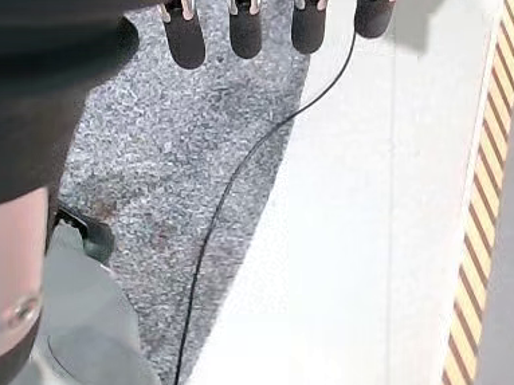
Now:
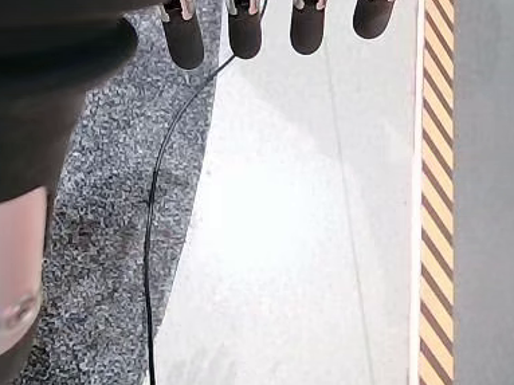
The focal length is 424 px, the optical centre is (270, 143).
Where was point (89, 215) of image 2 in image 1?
[170, 220]
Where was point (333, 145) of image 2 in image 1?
[385, 200]
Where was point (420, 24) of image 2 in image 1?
[481, 103]
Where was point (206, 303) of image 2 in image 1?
[250, 324]
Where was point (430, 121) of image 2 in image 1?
[477, 195]
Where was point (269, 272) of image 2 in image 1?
[310, 308]
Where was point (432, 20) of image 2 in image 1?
[492, 101]
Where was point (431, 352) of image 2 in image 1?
out of view
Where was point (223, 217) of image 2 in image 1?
[279, 247]
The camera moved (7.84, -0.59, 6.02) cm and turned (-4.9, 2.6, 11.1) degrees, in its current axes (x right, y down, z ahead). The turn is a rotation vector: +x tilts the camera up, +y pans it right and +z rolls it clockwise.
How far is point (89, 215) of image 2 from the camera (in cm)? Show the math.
Match in image 1: (170, 220)
Lens distortion: small
Without the rotation = (170, 220) rotated by (4.9, -2.6, -11.1) degrees = (164, 203)
Shift in x = 164 − 89 = 75 px
Pixels from centre = 164 − 270 = -106 px
Depth = (focal length × move right − pixels from centre × move ahead) / shift = (424 × 7.84 − (-106) × 6.02) / 75 = (3324.16 − (-638.12)) / 75 = 3962.28 / 75 = 52.8 cm
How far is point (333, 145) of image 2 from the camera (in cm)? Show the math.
Match in image 1: (385, 200)
Lens distortion: small
Without the rotation = (385, 200) rotated by (4.9, -2.6, -11.1) degrees = (369, 142)
Shift in x = 369 − 333 = 36 px
Pixels from centre = 369 − 270 = 99 px
Depth = (focal length × move right − pixels from centre × move ahead) / shift = (424 × 7.84 − 99 × 6.02) / 36 = (3324.16 − 595.98) / 36 = 2728.18 / 36 = 75.8 cm
